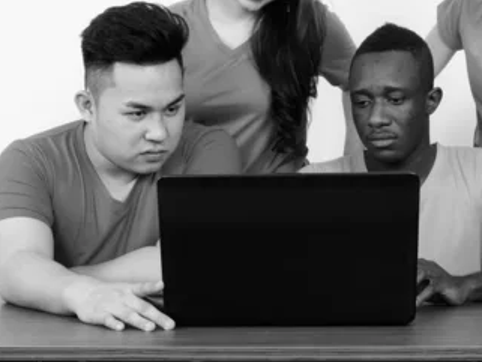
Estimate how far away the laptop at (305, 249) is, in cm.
204.1
